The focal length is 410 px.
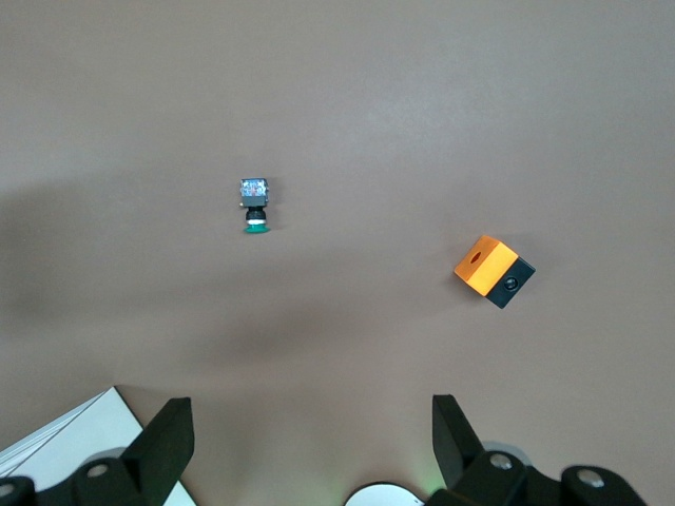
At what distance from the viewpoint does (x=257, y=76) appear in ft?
1.922

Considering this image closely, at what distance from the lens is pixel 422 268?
630mm

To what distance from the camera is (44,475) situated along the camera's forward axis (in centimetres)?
49.8

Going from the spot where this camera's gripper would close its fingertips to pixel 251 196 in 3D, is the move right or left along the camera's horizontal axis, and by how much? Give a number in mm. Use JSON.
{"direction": "left", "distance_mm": 117}

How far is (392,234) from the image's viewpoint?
62.1 centimetres

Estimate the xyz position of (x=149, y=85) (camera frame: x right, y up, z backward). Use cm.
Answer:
(-27.9, 24.7, -59.2)

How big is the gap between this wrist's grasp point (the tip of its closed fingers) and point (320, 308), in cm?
48.3

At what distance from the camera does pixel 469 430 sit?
0.407 ft

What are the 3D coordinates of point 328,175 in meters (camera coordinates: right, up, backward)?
(-0.017, 0.118, -0.609)

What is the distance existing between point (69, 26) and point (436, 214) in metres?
0.597

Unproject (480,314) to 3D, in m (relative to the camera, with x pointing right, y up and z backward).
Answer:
(0.221, -0.094, -0.641)

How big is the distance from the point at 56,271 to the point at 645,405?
97.8cm

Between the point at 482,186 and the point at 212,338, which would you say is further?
the point at 212,338

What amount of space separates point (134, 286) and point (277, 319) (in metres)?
0.235

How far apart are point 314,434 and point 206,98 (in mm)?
562

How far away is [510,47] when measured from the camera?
22.38 inches

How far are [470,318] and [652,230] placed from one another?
29.9cm

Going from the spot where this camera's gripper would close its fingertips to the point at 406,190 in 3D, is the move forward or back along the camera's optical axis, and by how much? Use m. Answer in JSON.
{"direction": "forward", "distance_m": 0.445}

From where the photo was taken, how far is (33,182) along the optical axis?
62.3cm

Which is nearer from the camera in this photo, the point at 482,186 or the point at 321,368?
the point at 482,186

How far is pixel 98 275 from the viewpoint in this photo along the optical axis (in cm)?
64.7

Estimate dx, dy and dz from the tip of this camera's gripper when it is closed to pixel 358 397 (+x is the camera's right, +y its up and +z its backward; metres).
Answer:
(0.041, -0.177, -0.509)

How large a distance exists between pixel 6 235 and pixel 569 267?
0.880 m

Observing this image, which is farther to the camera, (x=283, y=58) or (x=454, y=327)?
(x=454, y=327)

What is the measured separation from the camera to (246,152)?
60.6cm
